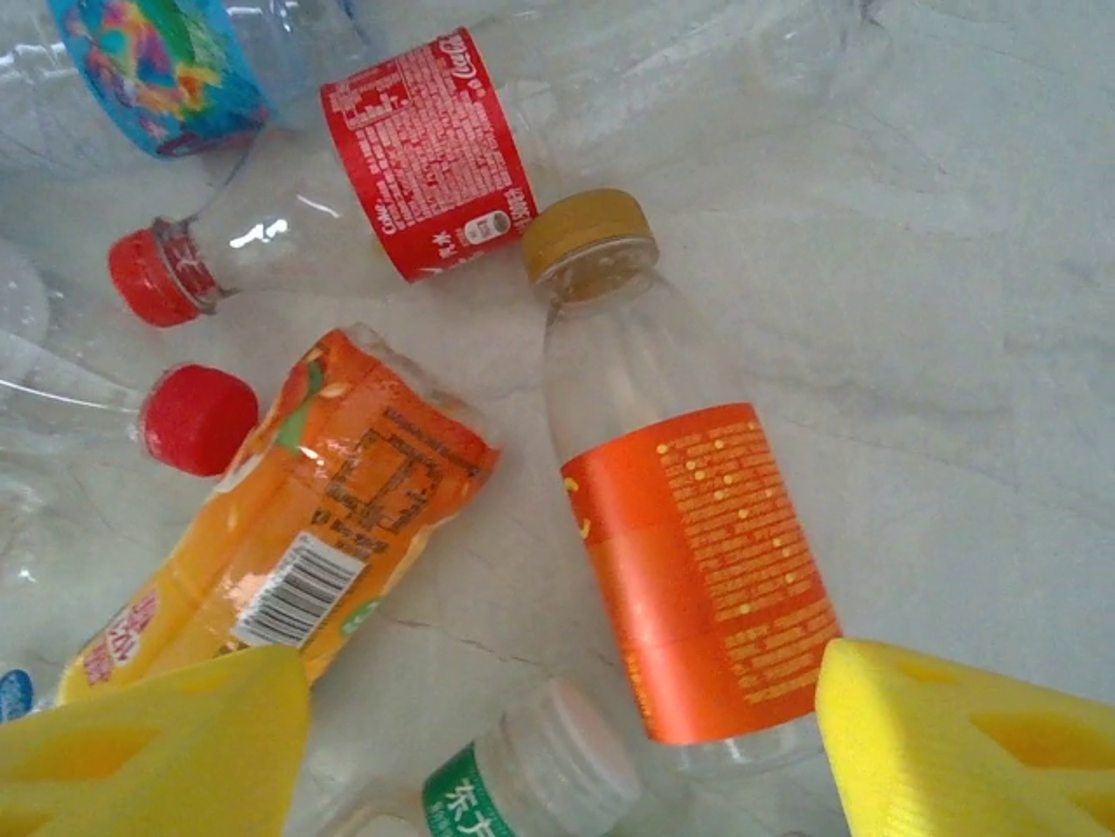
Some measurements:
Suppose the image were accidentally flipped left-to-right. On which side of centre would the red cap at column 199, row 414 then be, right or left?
right

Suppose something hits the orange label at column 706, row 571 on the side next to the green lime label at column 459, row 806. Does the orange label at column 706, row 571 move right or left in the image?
right

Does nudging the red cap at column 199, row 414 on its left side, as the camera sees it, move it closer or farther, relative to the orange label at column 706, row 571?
closer

